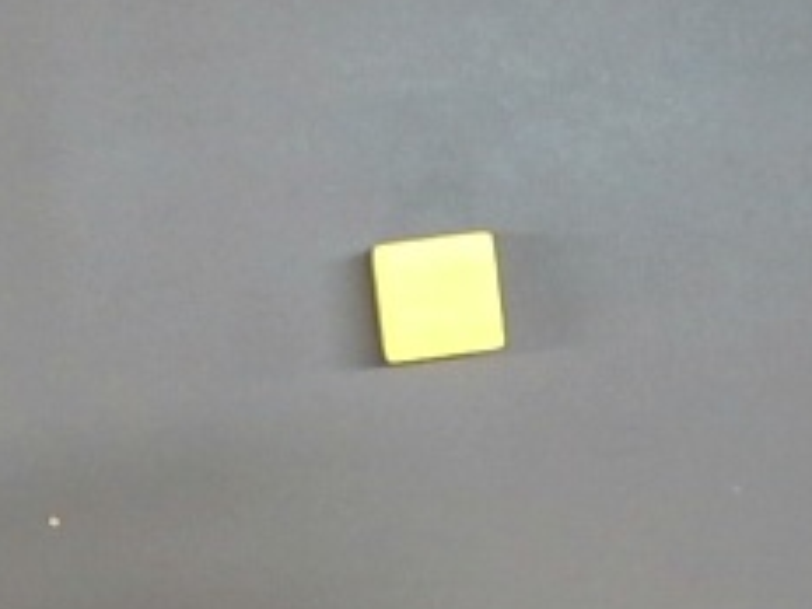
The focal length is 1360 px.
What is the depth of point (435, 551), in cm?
62.1
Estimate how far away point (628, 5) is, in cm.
58.5
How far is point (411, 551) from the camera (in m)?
0.622
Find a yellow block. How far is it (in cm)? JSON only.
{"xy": [435, 281], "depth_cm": 56.9}
